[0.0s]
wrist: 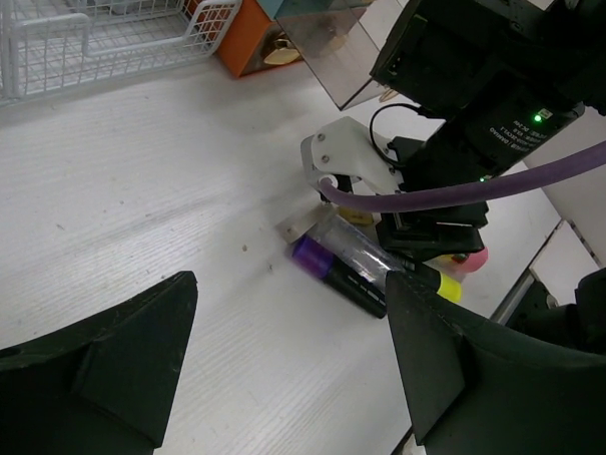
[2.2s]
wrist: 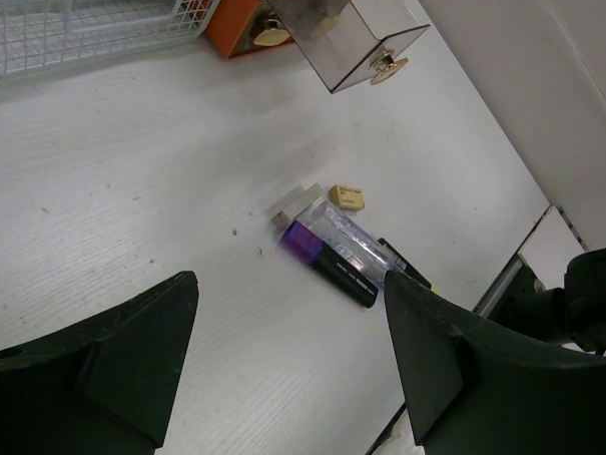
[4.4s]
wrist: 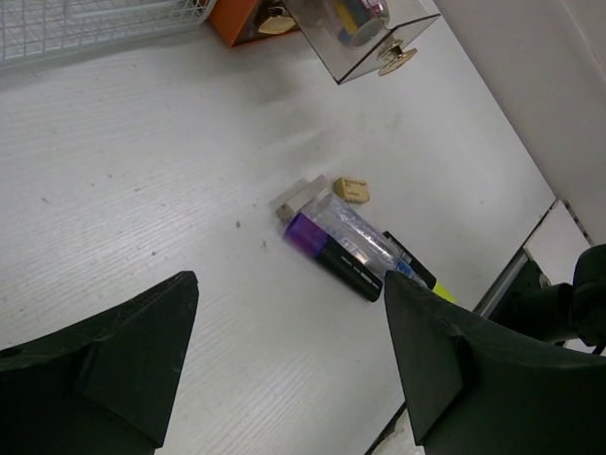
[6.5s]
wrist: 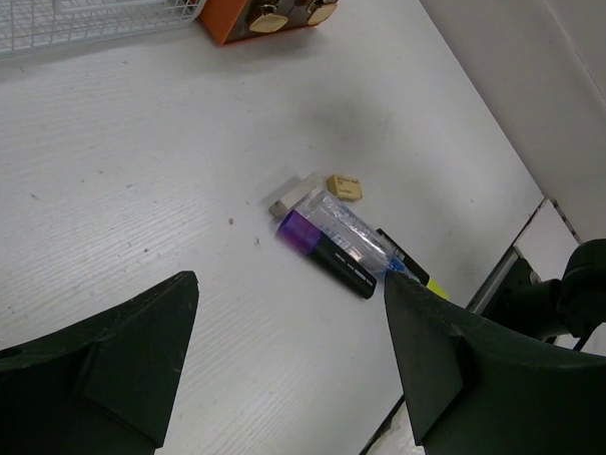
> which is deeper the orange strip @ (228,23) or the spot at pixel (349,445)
orange strip @ (228,23)
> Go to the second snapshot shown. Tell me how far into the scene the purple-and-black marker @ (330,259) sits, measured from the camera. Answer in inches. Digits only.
13.5
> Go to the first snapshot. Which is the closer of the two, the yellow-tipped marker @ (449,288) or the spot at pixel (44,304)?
spot at pixel (44,304)
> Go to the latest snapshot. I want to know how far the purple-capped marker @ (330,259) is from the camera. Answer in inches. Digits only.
13.3
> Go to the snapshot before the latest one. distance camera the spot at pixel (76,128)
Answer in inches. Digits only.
10.7
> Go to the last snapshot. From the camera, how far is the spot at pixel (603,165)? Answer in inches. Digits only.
24.5
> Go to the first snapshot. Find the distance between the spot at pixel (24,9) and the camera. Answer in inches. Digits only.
11.9
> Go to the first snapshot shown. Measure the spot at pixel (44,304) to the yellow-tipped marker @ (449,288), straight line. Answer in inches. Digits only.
14.1
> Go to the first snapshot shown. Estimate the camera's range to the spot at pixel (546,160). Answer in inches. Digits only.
26.0
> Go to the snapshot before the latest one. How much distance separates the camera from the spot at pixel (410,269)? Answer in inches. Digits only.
14.7
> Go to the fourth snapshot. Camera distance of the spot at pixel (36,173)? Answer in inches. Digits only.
9.7
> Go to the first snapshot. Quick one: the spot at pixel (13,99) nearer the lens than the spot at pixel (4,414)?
no
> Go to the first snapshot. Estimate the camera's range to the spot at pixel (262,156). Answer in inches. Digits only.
14.6
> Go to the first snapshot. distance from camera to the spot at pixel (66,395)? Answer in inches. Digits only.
2.7
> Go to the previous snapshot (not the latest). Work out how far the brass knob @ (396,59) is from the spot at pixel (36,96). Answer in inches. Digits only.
10.6
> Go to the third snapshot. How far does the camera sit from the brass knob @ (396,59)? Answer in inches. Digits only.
12.8
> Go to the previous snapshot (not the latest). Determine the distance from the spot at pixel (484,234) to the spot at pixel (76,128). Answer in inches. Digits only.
18.4
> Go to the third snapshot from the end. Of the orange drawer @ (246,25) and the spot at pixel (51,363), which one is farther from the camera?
orange drawer @ (246,25)
